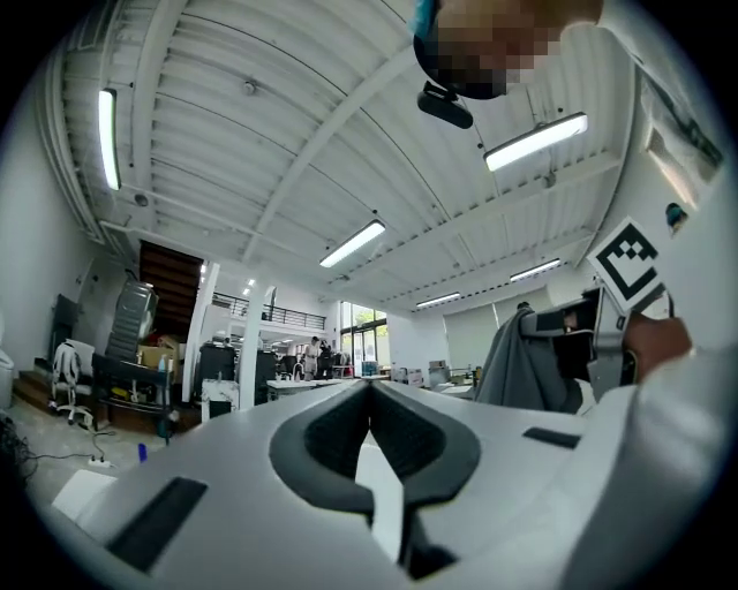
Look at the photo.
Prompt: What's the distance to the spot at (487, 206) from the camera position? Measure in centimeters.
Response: 193.6 cm

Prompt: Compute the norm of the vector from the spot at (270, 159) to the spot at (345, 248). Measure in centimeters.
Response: 141.2 cm

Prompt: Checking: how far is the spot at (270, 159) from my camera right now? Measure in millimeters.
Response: 1373 mm

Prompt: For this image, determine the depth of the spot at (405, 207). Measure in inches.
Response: 84.2 in

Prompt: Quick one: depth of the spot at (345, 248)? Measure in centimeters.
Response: 236.6 cm

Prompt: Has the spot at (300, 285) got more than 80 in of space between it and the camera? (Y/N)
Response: Y

